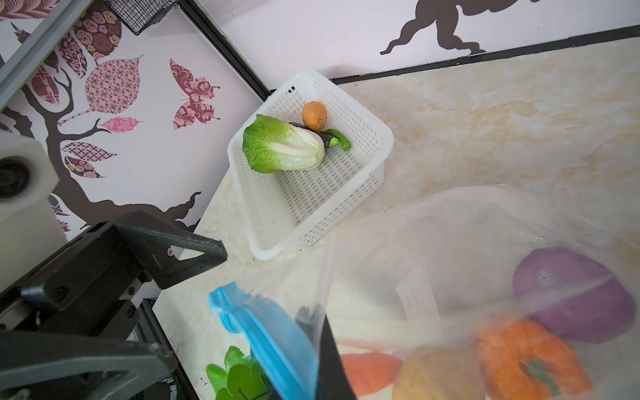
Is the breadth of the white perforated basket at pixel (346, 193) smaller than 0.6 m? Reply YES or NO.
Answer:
YES
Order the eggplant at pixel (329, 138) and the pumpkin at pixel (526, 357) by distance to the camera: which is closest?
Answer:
the pumpkin
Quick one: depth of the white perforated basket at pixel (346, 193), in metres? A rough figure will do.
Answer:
roughly 0.30 m
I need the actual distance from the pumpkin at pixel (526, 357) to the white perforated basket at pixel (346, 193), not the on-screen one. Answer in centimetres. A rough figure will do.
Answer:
roughly 22 cm
